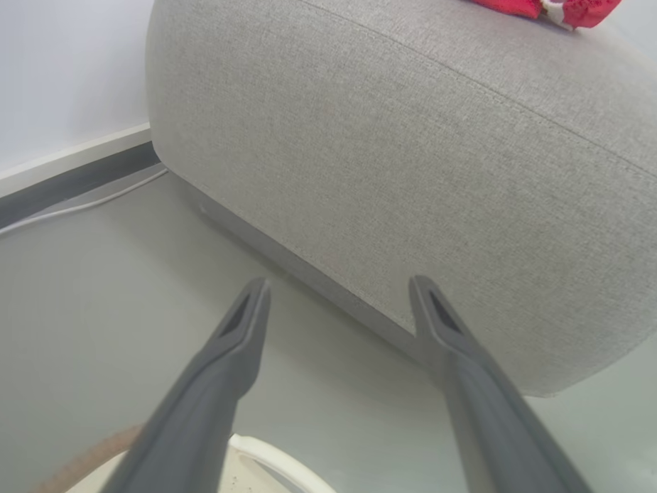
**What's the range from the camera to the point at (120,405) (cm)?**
about 34.5 cm

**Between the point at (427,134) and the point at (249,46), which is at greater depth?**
the point at (249,46)

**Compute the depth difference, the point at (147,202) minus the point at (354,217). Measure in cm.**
about 24.9 cm

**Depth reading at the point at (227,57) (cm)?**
about 30.5 cm

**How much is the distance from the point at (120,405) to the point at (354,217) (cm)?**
about 29.9 cm

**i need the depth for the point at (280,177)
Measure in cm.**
about 32.9 cm

